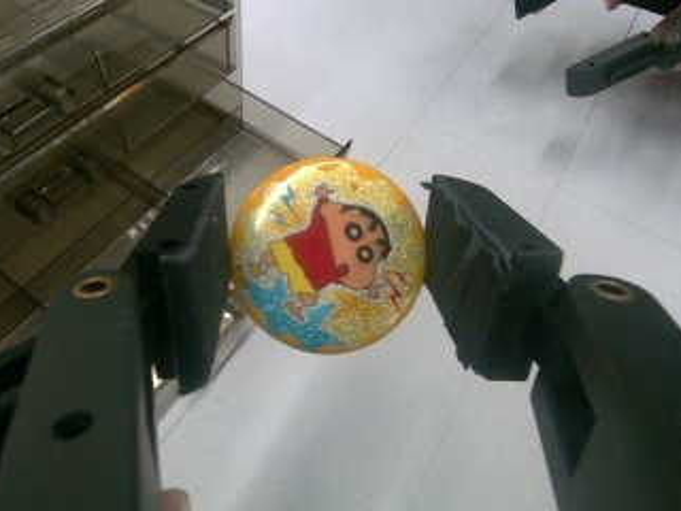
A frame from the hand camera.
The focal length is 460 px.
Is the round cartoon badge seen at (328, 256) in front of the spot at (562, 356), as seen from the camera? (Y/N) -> N
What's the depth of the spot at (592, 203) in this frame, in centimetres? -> 28.1 cm
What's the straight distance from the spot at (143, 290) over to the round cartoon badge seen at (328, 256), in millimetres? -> 39 mm
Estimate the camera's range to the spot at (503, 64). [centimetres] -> 34.7 cm
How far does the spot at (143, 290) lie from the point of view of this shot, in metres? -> 0.078 m
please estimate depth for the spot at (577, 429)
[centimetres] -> 7.2 cm
